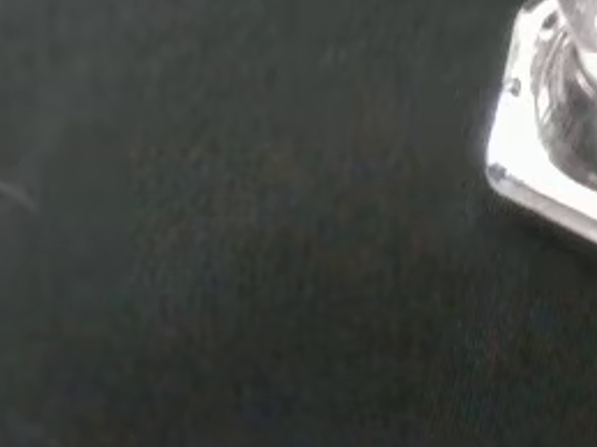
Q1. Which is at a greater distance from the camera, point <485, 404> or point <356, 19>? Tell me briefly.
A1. The farther one is point <356, 19>.

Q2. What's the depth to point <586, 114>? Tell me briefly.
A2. Somewhere near 20.2 cm.

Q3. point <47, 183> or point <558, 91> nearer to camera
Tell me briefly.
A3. Point <558, 91>, I think.

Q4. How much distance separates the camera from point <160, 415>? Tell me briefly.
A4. About 21.8 cm.

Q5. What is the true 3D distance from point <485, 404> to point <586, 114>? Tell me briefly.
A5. Close to 4.3 cm.

